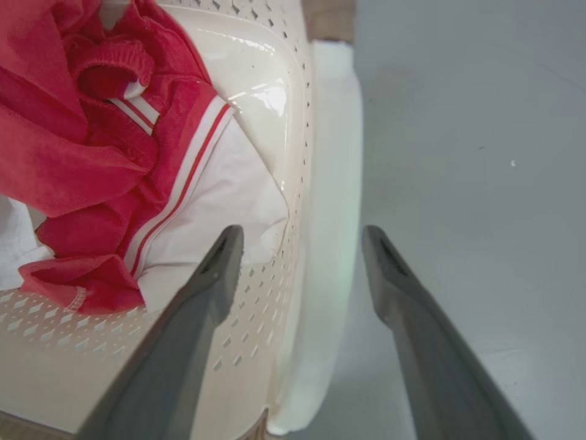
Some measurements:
Straight-line distance, the surface at (x=422, y=131) to the surface at (x=22, y=224): 0.27 meters.
The distance between the lens and the surface at (x=422, y=131) is 0.21 meters.
A straight line from the surface at (x=20, y=283) to the surface at (x=65, y=278) would be 0.03 meters long.
Seen from the camera, the surface at (x=516, y=258) lies at a depth of 0.22 meters.
The picture puts the surface at (x=486, y=27) at a depth of 0.18 meters.
The depth of the surface at (x=22, y=224) is 0.19 meters.
